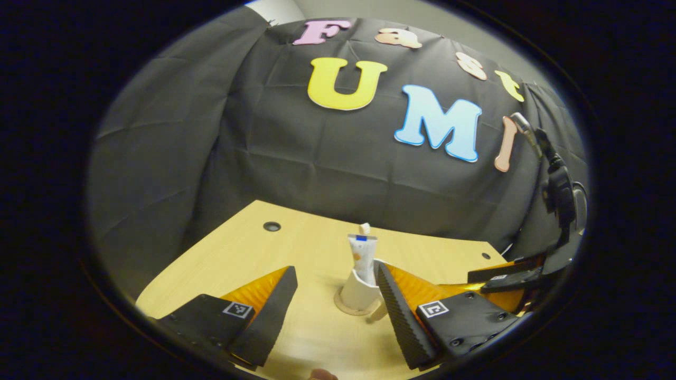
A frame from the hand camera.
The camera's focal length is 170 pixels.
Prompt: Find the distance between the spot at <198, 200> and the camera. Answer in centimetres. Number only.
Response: 80.9

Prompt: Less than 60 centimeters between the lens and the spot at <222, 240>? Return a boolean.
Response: true

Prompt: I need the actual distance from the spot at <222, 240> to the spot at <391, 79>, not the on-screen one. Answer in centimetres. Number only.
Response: 100.3

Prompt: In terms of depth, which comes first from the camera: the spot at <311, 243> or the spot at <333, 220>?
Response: spot at <311, 243>

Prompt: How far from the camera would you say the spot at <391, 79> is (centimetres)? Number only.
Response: 61.3

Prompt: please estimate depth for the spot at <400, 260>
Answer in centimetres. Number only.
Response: 48.2

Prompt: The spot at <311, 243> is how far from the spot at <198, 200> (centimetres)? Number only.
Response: 88.0

